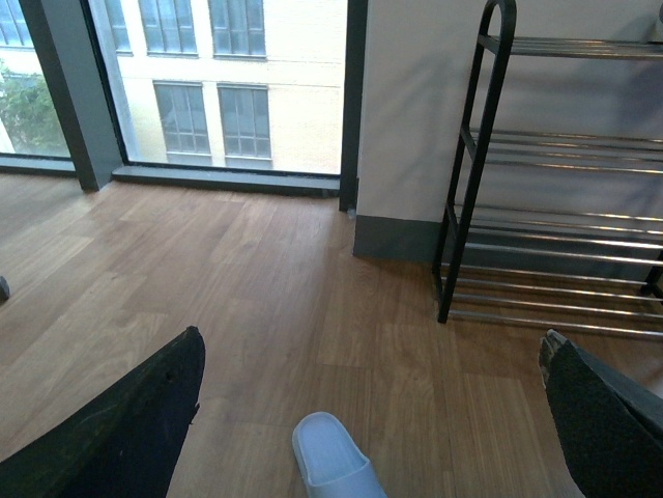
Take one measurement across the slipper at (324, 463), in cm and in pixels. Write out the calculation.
Actual size ≈ 8.8 cm
Opposite edges: (300, 471), (359, 452)
Size in pixels = sqrt((359 - 300)^2 + (471 - 452)^2) = 62 px
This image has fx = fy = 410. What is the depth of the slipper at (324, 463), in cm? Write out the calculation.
Depth = focal length * actual size / size in pixels = 410 * 8.8 / 62 = 58.2 cm
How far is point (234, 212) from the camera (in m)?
1.307
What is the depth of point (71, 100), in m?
1.282
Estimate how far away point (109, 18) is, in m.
1.332
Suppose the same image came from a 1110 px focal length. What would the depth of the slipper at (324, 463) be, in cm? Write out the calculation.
Depth = focal length * actual size / size in pixels = 1110 * 8.8 / 62 = 157.5 cm
